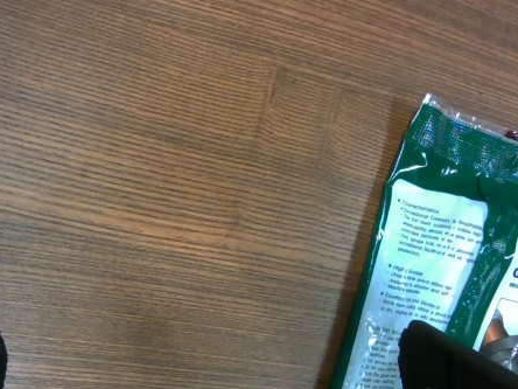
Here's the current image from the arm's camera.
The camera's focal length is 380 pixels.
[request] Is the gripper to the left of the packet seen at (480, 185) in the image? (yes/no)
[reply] yes
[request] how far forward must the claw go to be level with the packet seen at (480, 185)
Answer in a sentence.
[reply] Only counting the approach direction, the packet seen at (480, 185) is forward of the fingertip plane by 120 mm.
